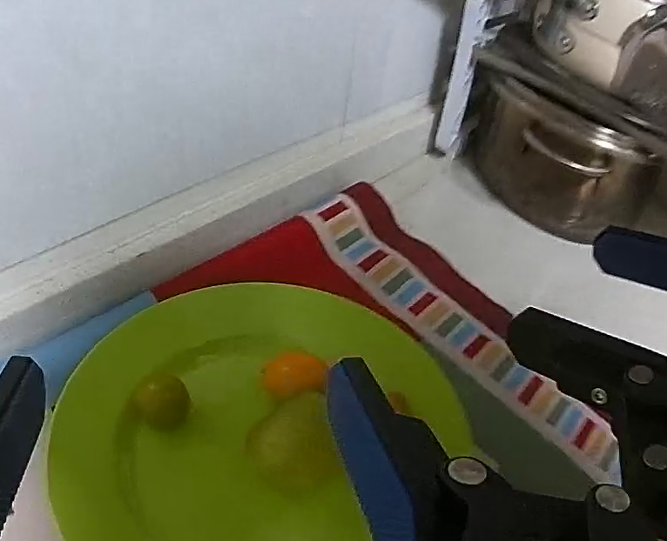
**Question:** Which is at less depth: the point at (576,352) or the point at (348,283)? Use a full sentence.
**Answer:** Looking at the point at (576,352) and the point at (348,283), the camera sits closer to the point at (576,352).

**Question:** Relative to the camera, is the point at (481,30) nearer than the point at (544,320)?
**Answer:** no

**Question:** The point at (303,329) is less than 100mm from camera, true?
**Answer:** no

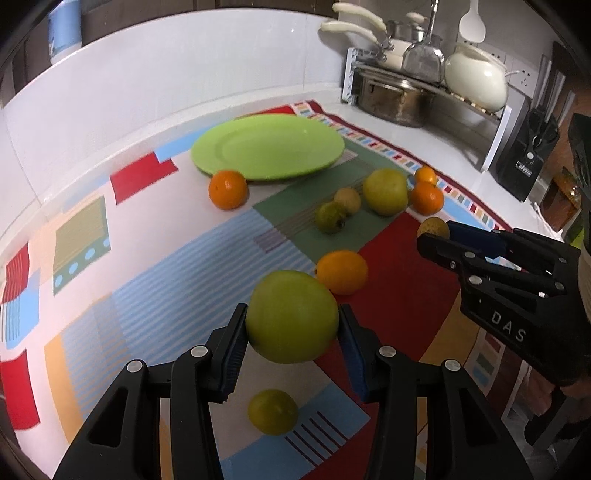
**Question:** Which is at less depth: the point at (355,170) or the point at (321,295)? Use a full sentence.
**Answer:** Looking at the point at (355,170) and the point at (321,295), the camera sits closer to the point at (321,295).

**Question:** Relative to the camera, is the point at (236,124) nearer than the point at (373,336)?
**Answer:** no

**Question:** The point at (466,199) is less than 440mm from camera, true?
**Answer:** yes

